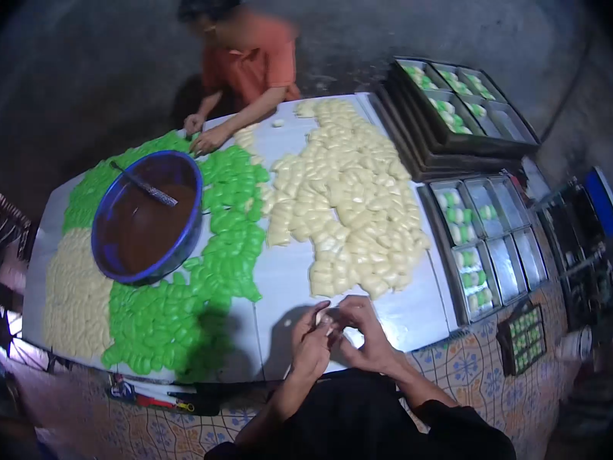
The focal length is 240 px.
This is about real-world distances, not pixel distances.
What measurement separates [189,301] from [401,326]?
548 mm

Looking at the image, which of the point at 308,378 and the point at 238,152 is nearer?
the point at 308,378

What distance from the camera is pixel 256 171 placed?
717 mm

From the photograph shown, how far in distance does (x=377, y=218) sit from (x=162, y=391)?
913mm

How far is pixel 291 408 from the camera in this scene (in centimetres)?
30.9

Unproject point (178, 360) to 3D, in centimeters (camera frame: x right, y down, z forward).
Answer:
(-33.9, 34.6, 48.5)

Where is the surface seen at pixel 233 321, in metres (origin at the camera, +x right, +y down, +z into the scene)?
(-0.180, 0.227, 0.533)

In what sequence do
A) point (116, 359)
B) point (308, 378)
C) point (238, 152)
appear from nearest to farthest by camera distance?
point (308, 378) → point (116, 359) → point (238, 152)

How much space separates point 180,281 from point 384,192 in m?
0.648

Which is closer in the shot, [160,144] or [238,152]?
[238,152]

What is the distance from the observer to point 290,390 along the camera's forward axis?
31.1 cm

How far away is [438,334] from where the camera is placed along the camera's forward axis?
0.499 m

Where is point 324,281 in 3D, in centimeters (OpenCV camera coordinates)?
(4.5, 12.6, 57.1)

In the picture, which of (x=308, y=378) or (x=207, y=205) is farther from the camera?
(x=207, y=205)

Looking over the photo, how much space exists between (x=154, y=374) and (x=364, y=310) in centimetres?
60.2

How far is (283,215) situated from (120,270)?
1.588ft

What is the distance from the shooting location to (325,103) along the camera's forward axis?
2.846 ft

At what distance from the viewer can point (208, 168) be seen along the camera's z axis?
75.3cm

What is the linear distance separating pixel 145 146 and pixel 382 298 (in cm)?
107.6

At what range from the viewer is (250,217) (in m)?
0.661

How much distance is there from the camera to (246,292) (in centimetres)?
56.9

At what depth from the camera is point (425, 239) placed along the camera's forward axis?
616 mm

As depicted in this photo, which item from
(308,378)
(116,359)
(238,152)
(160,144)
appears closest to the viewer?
(308,378)
